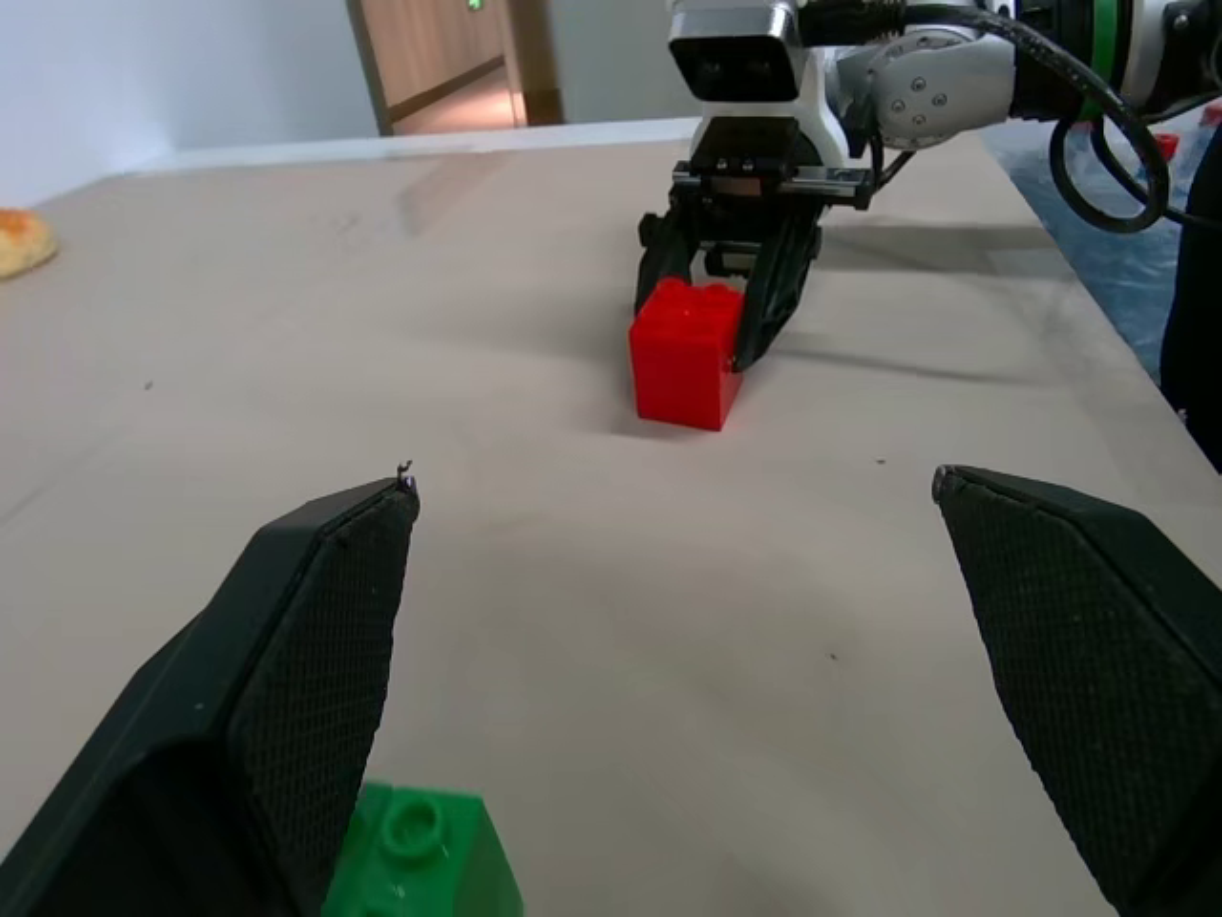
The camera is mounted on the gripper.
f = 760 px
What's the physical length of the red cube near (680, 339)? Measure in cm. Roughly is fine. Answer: 5 centimetres
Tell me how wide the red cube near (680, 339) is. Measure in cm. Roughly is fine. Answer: 3 centimetres
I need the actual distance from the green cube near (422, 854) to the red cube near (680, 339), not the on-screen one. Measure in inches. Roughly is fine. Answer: 7 inches
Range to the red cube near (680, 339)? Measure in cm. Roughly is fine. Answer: 24 centimetres
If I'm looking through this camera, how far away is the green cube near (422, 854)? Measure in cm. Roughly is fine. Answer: 10 centimetres
